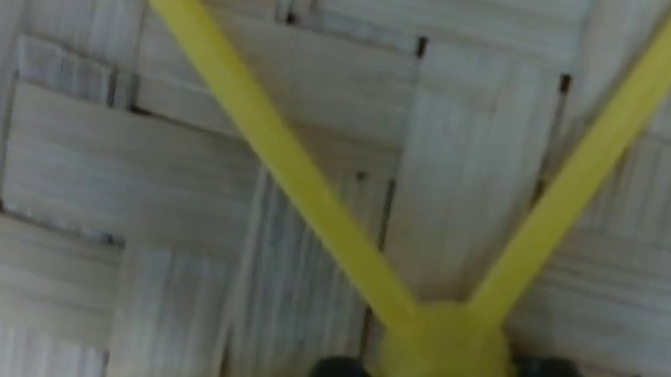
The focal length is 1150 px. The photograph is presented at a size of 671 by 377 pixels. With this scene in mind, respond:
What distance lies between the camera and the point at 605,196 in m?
0.116

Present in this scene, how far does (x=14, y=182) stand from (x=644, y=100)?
6.5 cm

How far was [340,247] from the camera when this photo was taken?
0.118 m

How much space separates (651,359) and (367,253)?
0.032 meters

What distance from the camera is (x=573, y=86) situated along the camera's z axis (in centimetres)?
11.4

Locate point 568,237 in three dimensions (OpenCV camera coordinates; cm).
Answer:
(2.4, 0.5, 11.7)

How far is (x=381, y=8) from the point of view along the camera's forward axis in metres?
0.116

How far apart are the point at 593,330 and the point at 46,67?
6.3 centimetres

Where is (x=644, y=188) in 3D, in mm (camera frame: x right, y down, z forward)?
(32, 0, 116)

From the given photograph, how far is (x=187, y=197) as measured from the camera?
4.76 inches

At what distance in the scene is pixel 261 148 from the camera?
0.387 feet

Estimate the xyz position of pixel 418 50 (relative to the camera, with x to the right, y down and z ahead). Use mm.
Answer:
(8, -14, 116)

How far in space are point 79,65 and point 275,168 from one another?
0.023 m

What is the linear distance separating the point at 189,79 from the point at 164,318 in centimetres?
2.5

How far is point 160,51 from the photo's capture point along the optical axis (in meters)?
0.120

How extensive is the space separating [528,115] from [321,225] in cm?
2.4

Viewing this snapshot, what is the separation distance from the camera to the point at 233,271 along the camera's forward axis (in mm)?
122

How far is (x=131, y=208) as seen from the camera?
0.399 feet
